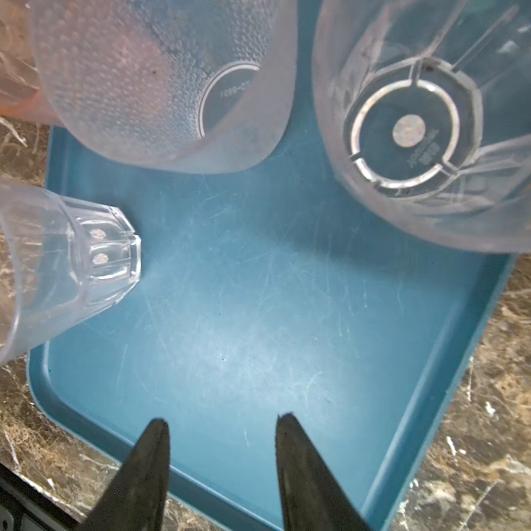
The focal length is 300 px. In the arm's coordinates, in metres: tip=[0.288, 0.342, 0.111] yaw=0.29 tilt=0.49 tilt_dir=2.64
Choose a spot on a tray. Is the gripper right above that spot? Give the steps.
Tray: pixel (290, 306)
Spot straight below the gripper: (273, 333)
Error right in the image ≈ 0.009 m
Error up in the image ≈ 0.016 m
Image right, in the arm's axes = (cos(yaw), sin(yaw)) = (cos(0.29), sin(0.29)) = (0.958, 0.286)
Image up, in the arm's axes = (-sin(yaw), cos(yaw)) = (-0.286, 0.958)
Move = error right × image right + error up × image up = 0.009 × (0.958, 0.286) + 0.016 × (-0.286, 0.958) = (0.004, 0.018) m
Target = tip + move = (0.288, 0.342) + (0.004, 0.018) = (0.292, 0.360) m
Distance to move = √(0.004² + 0.018²) = 0.018 m
Lined up (within 0.02 m)? 0.018 < 0.02, so yes
